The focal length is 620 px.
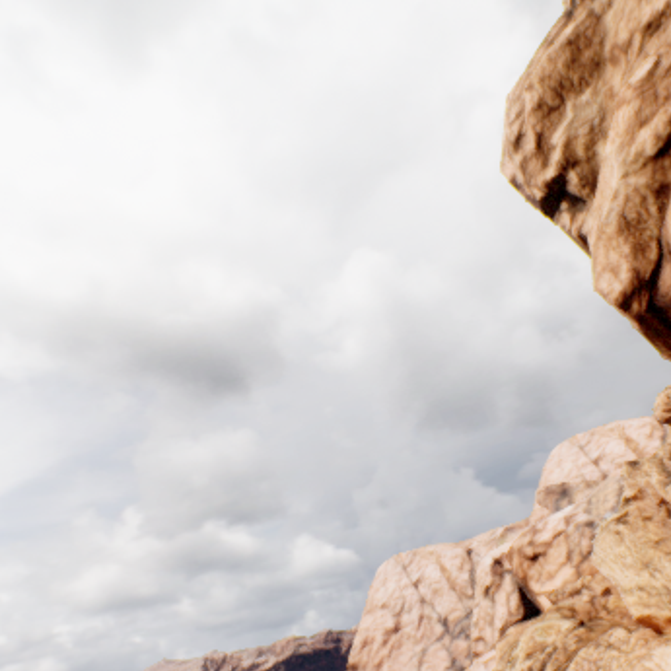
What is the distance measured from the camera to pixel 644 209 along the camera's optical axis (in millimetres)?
7005

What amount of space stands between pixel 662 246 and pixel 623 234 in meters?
0.59

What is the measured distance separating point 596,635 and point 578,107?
63.8m

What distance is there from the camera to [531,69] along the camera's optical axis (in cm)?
1184

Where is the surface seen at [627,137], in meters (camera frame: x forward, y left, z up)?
(7.35, -3.42, 2.26)

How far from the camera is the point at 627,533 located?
185 ft

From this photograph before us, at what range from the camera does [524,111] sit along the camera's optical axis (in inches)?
451

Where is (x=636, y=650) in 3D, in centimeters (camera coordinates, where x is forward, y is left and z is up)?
(5323, -2765, -2903)

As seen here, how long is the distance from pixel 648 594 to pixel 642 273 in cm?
5794

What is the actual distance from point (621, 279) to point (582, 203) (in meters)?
3.05

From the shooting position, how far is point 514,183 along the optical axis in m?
11.7

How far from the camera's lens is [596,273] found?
7.67 meters

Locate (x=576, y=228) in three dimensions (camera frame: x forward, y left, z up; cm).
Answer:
(993, -386, 164)

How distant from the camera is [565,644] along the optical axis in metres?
58.8

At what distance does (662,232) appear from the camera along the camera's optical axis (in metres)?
6.65

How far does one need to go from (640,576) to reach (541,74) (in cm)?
5723

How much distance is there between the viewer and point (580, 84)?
982 cm

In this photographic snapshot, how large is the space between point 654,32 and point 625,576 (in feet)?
199
